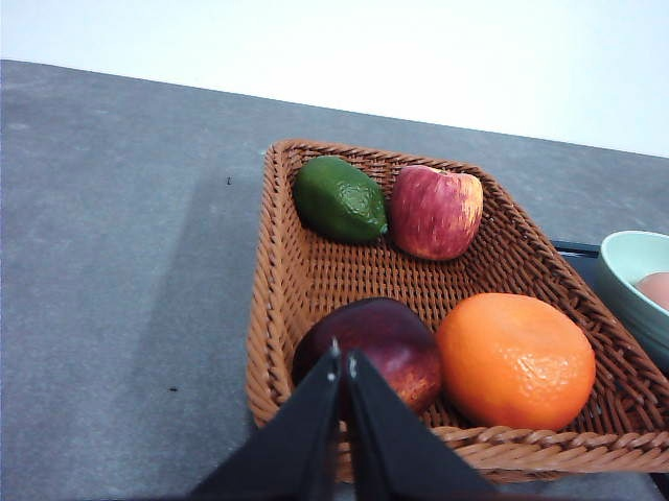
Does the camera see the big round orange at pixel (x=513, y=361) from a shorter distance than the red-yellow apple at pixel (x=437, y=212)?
Yes.
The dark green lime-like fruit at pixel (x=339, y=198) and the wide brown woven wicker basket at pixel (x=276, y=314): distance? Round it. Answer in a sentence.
As the crow flies, the dark green lime-like fruit at pixel (x=339, y=198) to the wide brown woven wicker basket at pixel (x=276, y=314) is 15 centimetres.
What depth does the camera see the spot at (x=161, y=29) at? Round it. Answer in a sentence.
From where the picture was taken, the spot at (x=161, y=29) is about 62 centimetres away.
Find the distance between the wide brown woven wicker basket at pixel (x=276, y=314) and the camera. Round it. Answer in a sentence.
The wide brown woven wicker basket at pixel (x=276, y=314) has a depth from the camera of 21 centimetres.
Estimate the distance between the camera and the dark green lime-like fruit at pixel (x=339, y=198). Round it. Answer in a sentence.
The camera is separated from the dark green lime-like fruit at pixel (x=339, y=198) by 35 centimetres.
